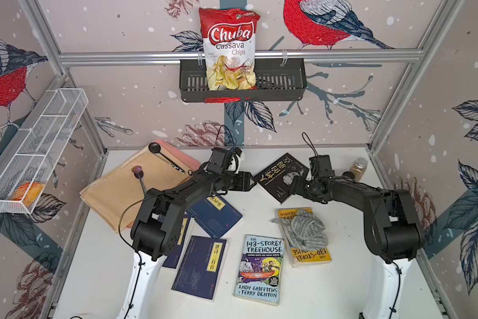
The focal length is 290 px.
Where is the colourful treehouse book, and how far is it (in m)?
(260, 258), 0.890 m
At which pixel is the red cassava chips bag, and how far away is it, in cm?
(229, 49), 83.4 cm
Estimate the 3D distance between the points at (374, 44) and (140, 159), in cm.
96.1
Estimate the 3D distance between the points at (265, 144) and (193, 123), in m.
0.331
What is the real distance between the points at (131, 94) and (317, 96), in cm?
72.3
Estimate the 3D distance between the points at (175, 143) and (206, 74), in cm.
42.2
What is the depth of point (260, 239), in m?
0.931
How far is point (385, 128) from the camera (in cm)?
117.7
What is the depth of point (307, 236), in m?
0.885
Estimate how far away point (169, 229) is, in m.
0.607
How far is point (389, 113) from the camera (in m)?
1.119
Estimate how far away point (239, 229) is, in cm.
98.3
